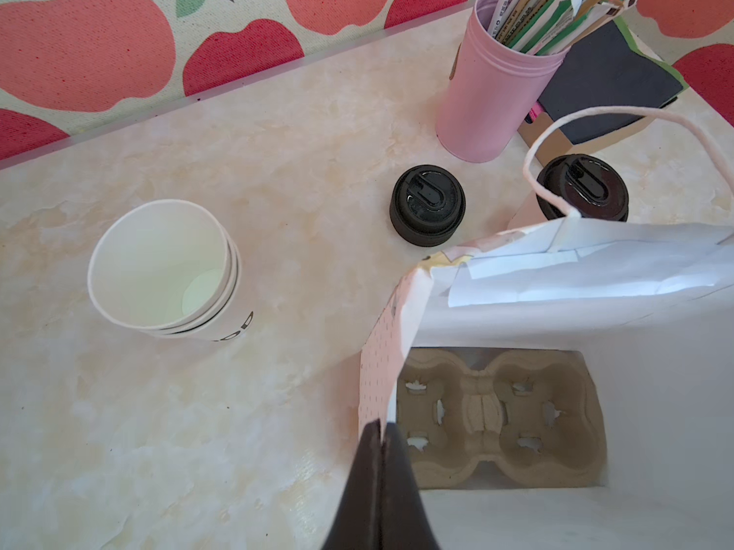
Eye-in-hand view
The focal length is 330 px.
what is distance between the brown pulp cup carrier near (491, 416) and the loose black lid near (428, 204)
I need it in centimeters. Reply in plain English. Straight line: 21.3 cm.
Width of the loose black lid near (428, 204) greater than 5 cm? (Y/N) Y
